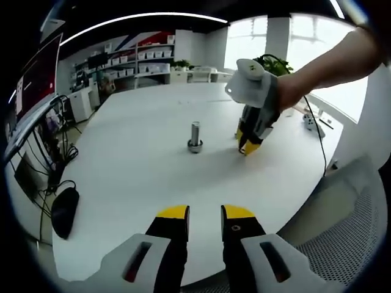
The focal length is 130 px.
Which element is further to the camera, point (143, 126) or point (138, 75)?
point (138, 75)

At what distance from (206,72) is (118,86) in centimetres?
339.3

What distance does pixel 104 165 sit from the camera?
232 millimetres

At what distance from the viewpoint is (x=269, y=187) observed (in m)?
0.223

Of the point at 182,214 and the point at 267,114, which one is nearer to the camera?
the point at 182,214

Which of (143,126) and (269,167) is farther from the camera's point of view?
(143,126)

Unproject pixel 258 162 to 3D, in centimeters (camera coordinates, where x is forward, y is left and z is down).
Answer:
(28.0, -12.7, 3.3)

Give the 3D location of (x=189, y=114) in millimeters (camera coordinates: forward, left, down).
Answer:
(465, 52, -123)

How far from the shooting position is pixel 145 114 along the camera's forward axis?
1.482 ft

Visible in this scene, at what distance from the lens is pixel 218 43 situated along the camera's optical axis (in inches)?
133.50

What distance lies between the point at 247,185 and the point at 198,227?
12.0 cm

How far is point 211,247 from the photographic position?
136mm

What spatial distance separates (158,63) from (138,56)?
844mm

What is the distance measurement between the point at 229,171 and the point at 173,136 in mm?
180

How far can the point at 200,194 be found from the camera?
0.207 metres

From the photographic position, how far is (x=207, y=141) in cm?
33.2

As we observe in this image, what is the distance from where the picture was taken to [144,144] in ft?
1.003
